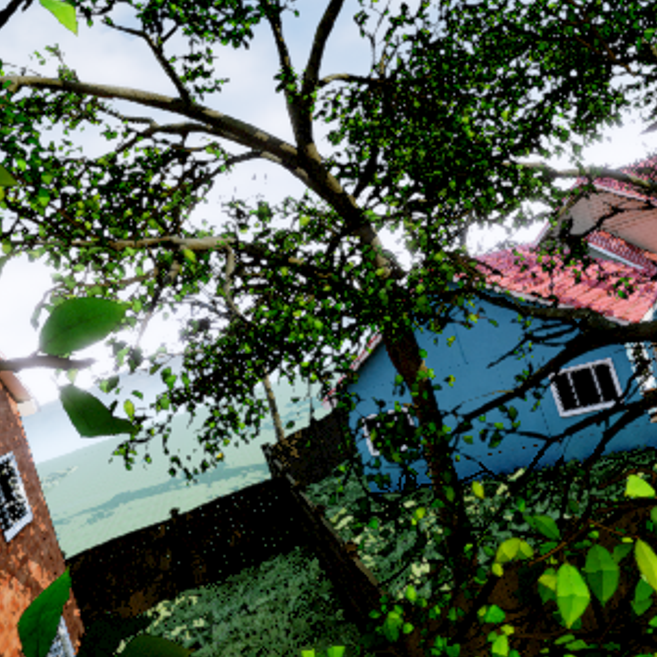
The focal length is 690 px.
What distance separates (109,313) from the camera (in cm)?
107

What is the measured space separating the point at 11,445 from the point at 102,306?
15.7m

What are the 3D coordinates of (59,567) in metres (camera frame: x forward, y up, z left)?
(16.23, -4.98, 5.53)

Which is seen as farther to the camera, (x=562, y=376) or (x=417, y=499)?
(x=417, y=499)

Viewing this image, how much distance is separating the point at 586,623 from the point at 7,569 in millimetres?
9536

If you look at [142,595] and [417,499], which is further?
[417,499]

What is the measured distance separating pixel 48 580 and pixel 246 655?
439 cm

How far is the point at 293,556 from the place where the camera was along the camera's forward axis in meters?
21.9

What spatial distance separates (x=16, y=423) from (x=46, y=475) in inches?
2816

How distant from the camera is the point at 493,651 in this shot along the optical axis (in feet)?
9.38

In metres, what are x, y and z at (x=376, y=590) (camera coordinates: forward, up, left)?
(11.09, -4.01, -0.84)

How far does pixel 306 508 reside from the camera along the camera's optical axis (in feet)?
61.0

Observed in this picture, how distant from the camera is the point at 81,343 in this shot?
1062 millimetres

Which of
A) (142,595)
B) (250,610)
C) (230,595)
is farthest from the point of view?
(142,595)

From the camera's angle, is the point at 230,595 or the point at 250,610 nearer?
the point at 250,610

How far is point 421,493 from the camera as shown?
23579 millimetres

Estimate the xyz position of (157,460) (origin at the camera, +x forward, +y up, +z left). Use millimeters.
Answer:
(61293, -10649, 13568)

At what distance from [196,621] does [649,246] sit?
28.0 m

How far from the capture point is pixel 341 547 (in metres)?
12.8

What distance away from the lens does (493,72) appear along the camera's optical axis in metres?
13.4

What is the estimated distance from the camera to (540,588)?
9.85 feet

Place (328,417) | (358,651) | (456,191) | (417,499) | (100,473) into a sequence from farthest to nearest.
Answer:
1. (100,473)
2. (328,417)
3. (417,499)
4. (456,191)
5. (358,651)

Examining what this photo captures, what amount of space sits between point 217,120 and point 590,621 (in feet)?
33.0
